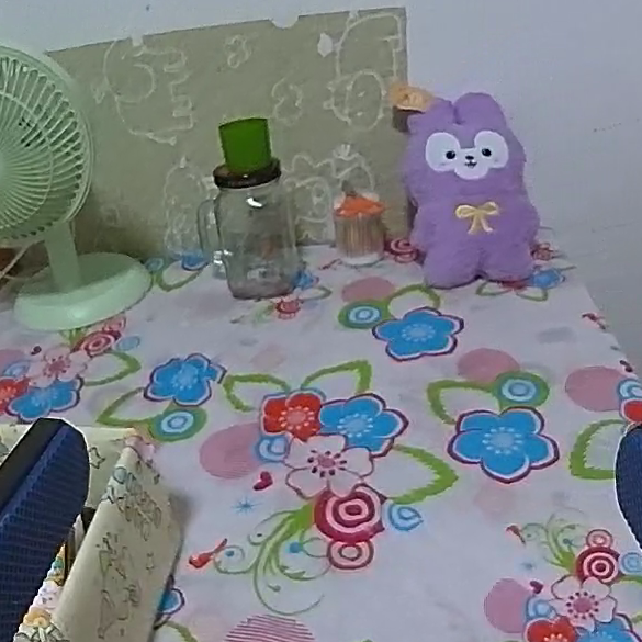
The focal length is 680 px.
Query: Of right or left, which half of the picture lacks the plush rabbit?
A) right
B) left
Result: B
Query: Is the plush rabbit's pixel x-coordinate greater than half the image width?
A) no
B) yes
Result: B
